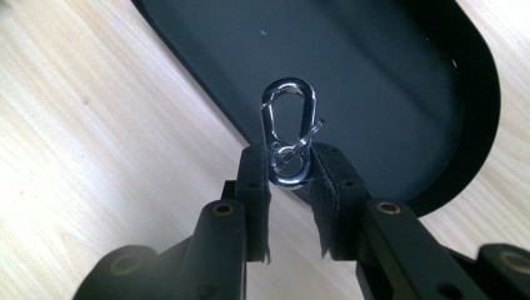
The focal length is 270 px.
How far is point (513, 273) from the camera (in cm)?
5.3
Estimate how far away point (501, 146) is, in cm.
19.7
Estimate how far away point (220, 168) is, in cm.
19.9
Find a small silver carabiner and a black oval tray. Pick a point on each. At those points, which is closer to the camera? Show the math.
Small silver carabiner: pixel (281, 151), depth ≈ 10.4 cm
Black oval tray: pixel (393, 59), depth ≈ 19.6 cm
Compare the depths: 10.4 < 19.6
Closer to the camera: small silver carabiner
